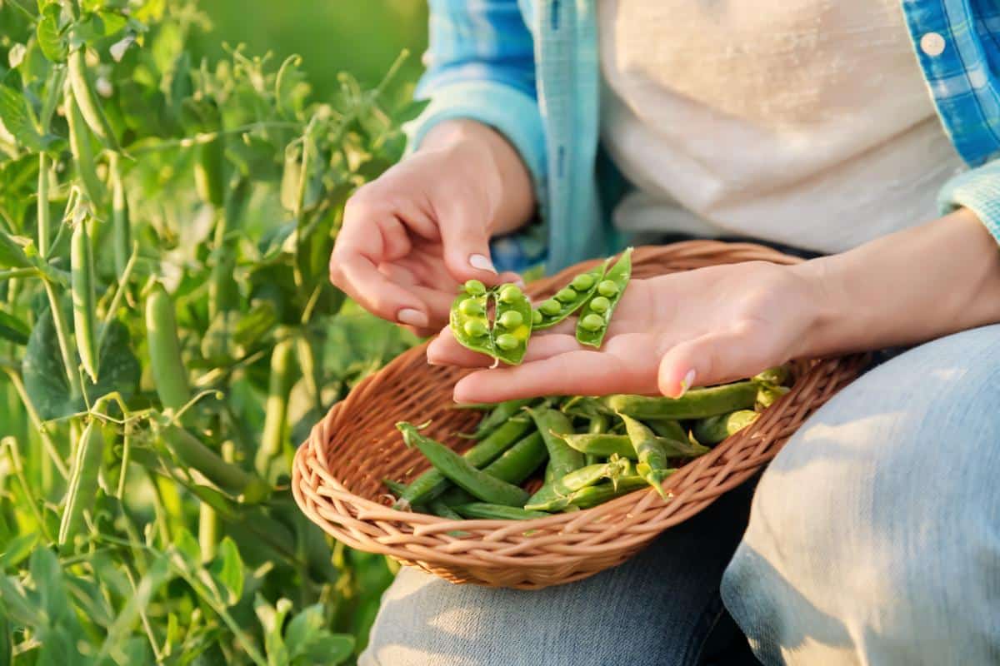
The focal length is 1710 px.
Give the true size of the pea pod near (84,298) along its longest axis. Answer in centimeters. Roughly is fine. Best guess, 8 cm.
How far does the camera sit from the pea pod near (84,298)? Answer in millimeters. Depth: 812 mm.
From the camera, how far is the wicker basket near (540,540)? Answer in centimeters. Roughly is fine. 74 cm from the camera.
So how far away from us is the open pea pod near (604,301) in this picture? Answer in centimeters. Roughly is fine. Roughly 82 cm from the viewpoint.
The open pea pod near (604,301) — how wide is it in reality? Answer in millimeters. Probably around 12 mm.
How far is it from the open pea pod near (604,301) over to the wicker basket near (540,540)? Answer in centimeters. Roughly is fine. It comes to 13 cm.
